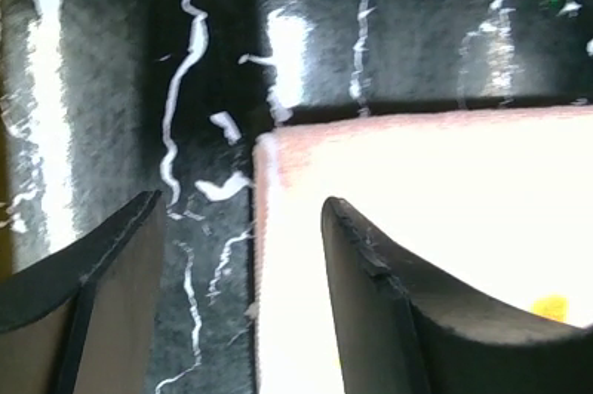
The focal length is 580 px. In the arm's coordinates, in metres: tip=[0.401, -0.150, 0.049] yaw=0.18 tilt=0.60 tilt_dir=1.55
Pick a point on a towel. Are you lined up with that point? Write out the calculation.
Towel: pixel (580, 214)
Going straight down, the gripper lands at: (229, 165)
Error right in the image ≈ 0.126 m
Error up in the image ≈ -0.022 m
Image right, in the arm's axes = (cos(yaw), sin(yaw)) = (cos(0.18), sin(0.18)) = (0.984, 0.179)
Image up, in the arm's axes = (-sin(yaw), cos(yaw)) = (-0.179, 0.984)
Move = error right × image right + error up × image up = 0.126 × (0.984, 0.179) + (-0.022) × (-0.179, 0.984) = (0.128, 0.001) m
New position = tip + move = (0.401, -0.150) + (0.128, 0.001) = (0.529, -0.149) m
Distance to move = √(0.128² + 0.001²) = 0.128 m
Lined up (within 0.02 m)? 0.128 ≥ 0.02, so no
